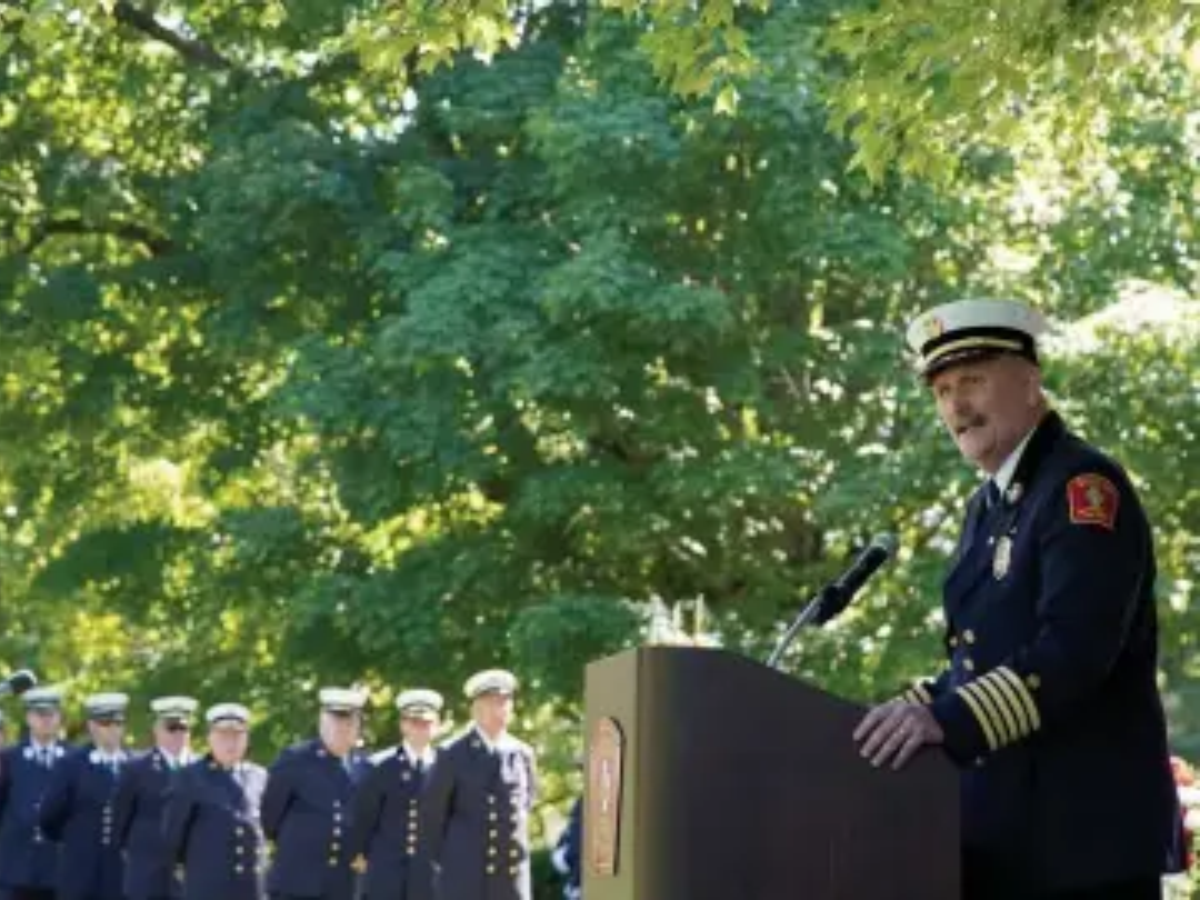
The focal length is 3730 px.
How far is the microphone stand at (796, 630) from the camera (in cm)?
702.7
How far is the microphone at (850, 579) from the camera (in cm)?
709.0
